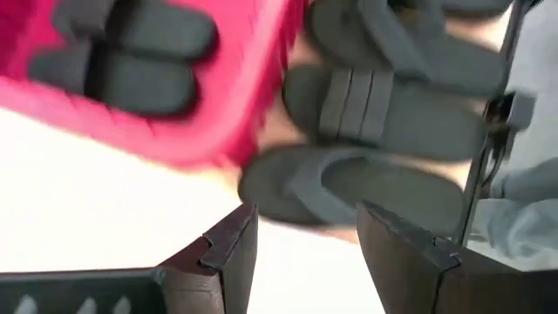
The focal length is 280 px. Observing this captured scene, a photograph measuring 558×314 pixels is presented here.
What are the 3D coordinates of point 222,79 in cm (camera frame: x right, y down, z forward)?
(-8.2, -11.2, 39.5)

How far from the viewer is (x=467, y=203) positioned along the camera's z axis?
361mm

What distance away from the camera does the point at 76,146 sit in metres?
0.40

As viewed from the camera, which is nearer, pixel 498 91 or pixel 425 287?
pixel 425 287

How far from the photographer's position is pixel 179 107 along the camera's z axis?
14.53 inches

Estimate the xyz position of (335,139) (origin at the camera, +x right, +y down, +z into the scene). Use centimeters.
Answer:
(6.5, -2.4, 34.0)

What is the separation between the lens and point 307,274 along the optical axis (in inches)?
13.73

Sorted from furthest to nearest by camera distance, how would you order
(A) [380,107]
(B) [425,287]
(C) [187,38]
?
(C) [187,38] → (A) [380,107] → (B) [425,287]

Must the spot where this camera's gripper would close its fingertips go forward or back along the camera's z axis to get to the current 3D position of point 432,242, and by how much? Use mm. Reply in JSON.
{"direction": "back", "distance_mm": 39}

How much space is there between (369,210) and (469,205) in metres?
0.35

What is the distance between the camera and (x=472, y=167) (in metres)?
0.37

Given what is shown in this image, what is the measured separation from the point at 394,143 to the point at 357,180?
67mm

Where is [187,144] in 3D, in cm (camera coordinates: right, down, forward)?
(-6.5, -1.1, 19.5)

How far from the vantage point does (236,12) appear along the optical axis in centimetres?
41.0

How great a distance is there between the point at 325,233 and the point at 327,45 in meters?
0.26

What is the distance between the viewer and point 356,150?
0.33 metres

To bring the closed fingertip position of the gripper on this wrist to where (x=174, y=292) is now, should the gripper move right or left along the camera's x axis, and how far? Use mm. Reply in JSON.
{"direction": "left", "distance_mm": 25}

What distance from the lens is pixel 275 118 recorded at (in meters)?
0.39

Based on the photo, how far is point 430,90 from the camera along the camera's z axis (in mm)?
374

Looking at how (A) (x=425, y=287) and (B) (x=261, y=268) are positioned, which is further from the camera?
(B) (x=261, y=268)

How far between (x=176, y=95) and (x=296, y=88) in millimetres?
156

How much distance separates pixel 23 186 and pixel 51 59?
0.611 feet

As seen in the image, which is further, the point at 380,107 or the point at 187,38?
the point at 187,38

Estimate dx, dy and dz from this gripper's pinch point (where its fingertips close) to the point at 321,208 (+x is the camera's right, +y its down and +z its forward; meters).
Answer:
(0.037, 0.037, 0.220)

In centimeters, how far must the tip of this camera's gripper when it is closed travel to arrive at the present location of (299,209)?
23.9

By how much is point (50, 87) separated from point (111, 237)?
20.6 cm

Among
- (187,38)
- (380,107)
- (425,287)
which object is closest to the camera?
(425,287)
